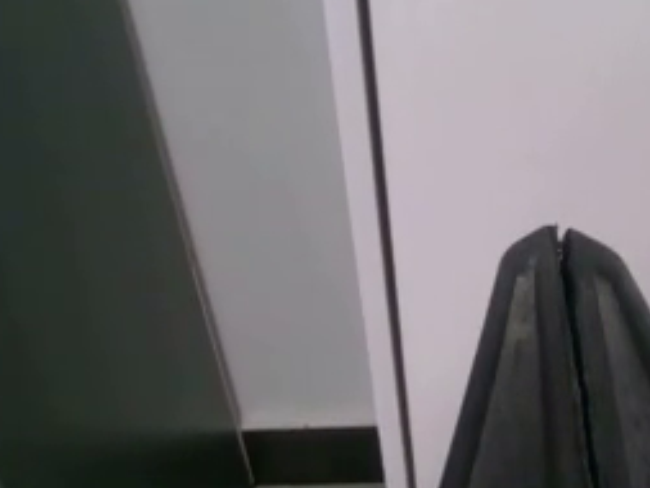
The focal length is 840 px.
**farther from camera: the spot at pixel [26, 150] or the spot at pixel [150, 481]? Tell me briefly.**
I'd go with the spot at pixel [150, 481].

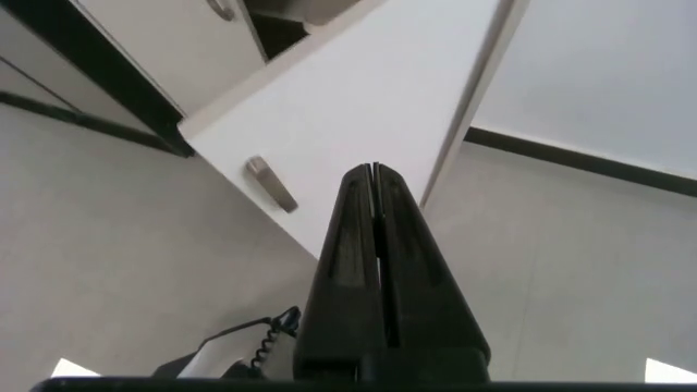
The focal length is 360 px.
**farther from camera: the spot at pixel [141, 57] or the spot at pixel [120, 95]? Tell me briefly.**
I'd go with the spot at pixel [120, 95].

